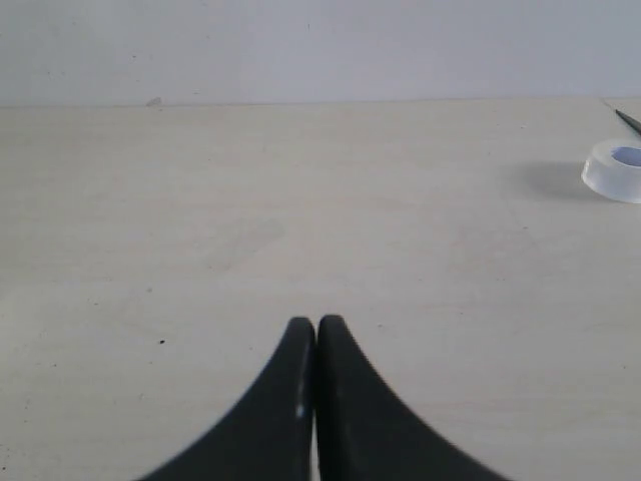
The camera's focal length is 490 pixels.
<question>Which of the two, the surface at (443, 335) or the surface at (601, 196), is further from the camera?</question>
<answer>The surface at (601, 196) lies farther out.</answer>
<question>is the surface at (73, 395) nearer to camera compared to the surface at (230, 75)
Reply YES or NO.</question>
<answer>YES.</answer>
<question>what is distance between the surface at (16, 271) and the surface at (601, 196)
A rough figure will do.</question>
<answer>I'd say 52cm.</answer>
<question>What's the z-distance of the surface at (16, 271) from the camera? A rough figure will do.</question>
<answer>Depth: 40cm.</answer>
<question>I'd like to know how much farther the surface at (422, 131) is than the surface at (443, 415) from where the camera is. A rough figure will do.</question>
<answer>The surface at (422, 131) is farther by 32cm.</answer>
